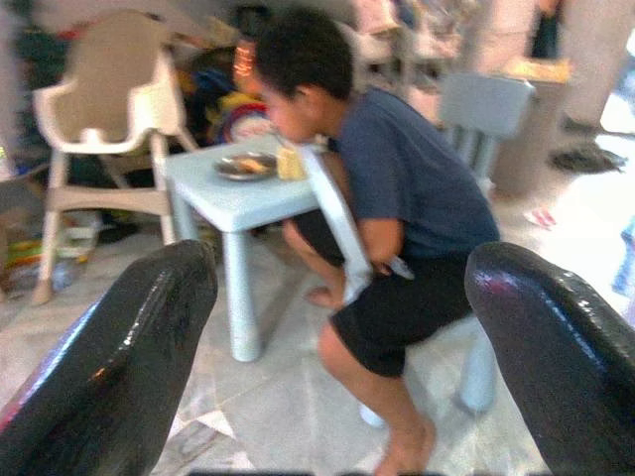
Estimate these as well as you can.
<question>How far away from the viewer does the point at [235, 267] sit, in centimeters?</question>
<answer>94 centimeters from the camera.</answer>
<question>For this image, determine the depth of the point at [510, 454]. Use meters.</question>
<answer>That's 0.88 meters.</answer>
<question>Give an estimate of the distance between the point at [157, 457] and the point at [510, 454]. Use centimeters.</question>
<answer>101 centimeters</answer>
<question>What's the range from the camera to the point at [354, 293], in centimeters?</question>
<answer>75 centimeters or so.</answer>
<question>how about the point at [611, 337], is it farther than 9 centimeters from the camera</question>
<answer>no</answer>
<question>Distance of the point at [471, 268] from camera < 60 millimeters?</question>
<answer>no</answer>
